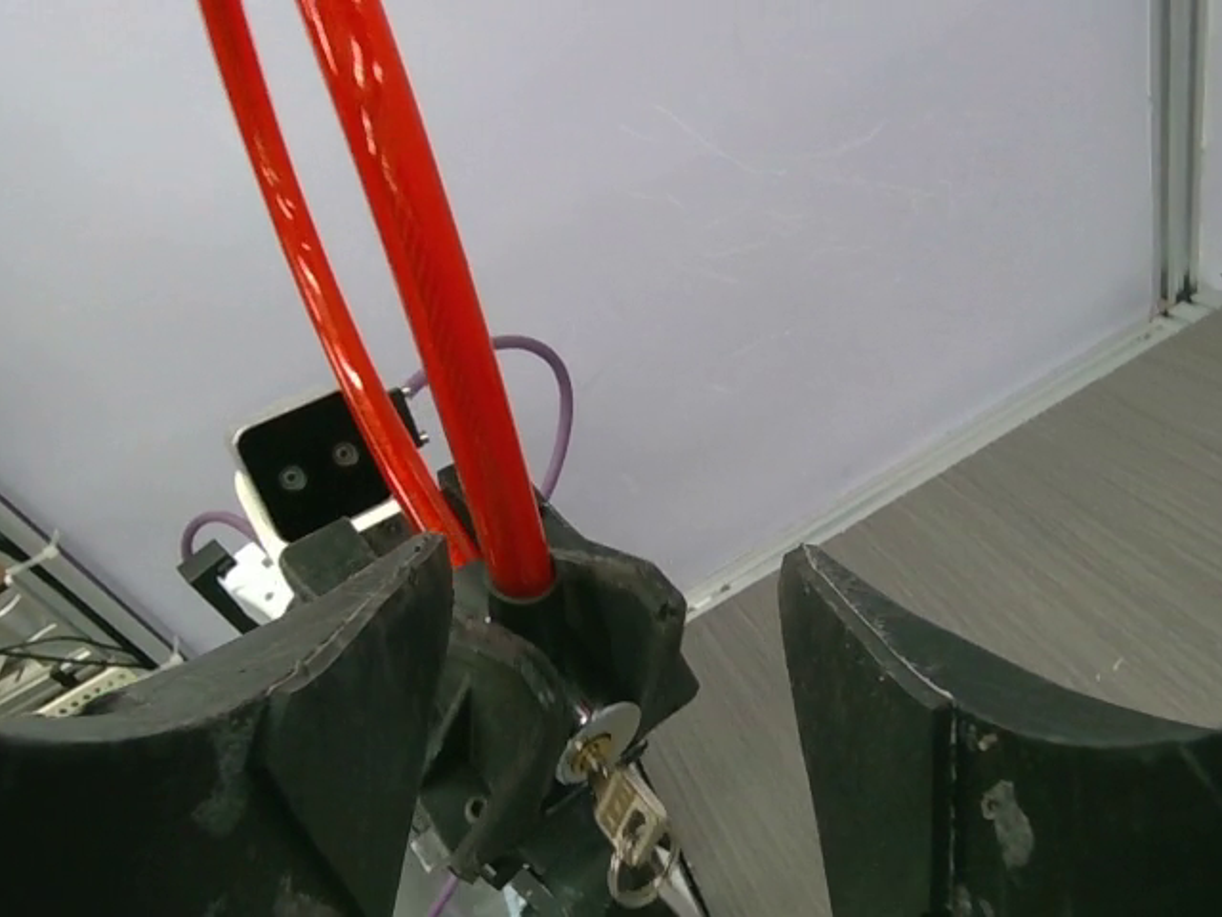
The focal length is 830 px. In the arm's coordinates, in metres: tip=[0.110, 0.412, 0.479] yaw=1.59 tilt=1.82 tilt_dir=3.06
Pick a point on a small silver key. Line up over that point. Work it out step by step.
Small silver key: pixel (629, 812)
Where the gripper would land: (648, 618)
Error right in the picture ≈ -0.023 m
Error up in the picture ≈ -0.009 m
Picture right, in the arm's axes = (cos(yaw), sin(yaw)) = (cos(1.59), sin(1.59)) = (-0.019, 1.000)
Picture up, in the arm's axes = (-sin(yaw), cos(yaw)) = (-1.000, -0.019)
Move = error right × picture right + error up × picture up = -0.023 × (-0.019, 1.000) + (-0.009) × (-1.000, -0.019) = (0.009, -0.023) m
Target = tip + move = (0.110, 0.412) + (0.009, -0.023) = (0.119, 0.389) m
Length of the move = √(0.009² + (-0.023)²) = 0.025 m
Lined up to begin with (within 0.02 m)? 0.025 ≥ 0.02, so no
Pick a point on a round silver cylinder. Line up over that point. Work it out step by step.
Round silver cylinder: pixel (600, 726)
Where the gripper would land: (648, 618)
Error right in the picture ≈ -0.023 m
Error up in the picture ≈ 0.002 m
Picture right, in the arm's axes = (cos(yaw), sin(yaw)) = (cos(1.59), sin(1.59)) = (-0.019, 1.000)
Picture up, in the arm's axes = (-sin(yaw), cos(yaw)) = (-1.000, -0.019)
Move = error right × picture right + error up × picture up = -0.023 × (-0.019, 1.000) + 0.002 × (-1.000, -0.019) = (-0.002, -0.023) m
Target = tip + move = (0.110, 0.412) + (-0.002, -0.023) = (0.108, 0.389) m
Length of the move = √((-0.002)² + (-0.023)²) = 0.023 m
Lined up to begin with (within 0.02 m)? 0.023 ≥ 0.02, so no
